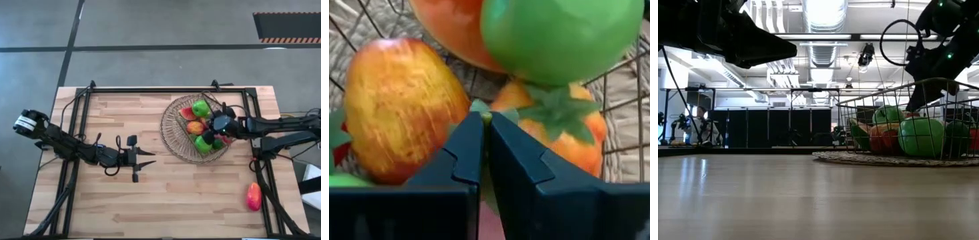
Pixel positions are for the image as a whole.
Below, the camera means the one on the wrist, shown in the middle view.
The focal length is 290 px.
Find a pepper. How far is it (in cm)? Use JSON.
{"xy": [553, 134], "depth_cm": 14.2}
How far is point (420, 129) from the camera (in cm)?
13.6
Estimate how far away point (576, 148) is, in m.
0.14
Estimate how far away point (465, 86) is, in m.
0.22
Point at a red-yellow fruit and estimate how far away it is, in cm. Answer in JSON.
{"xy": [403, 106], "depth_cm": 13.8}
